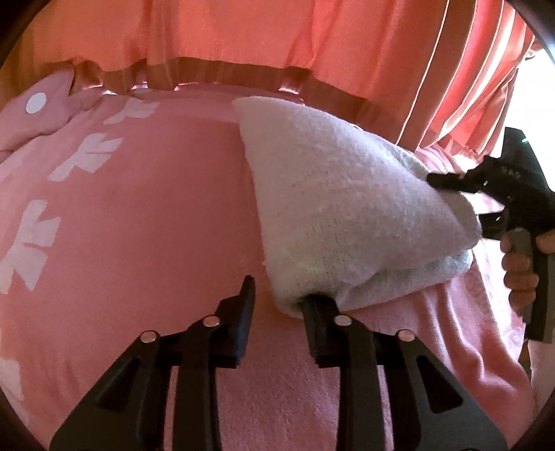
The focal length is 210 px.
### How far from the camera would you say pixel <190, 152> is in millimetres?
232 mm

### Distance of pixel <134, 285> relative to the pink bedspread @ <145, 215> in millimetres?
68 mm

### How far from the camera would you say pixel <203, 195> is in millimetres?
197 mm

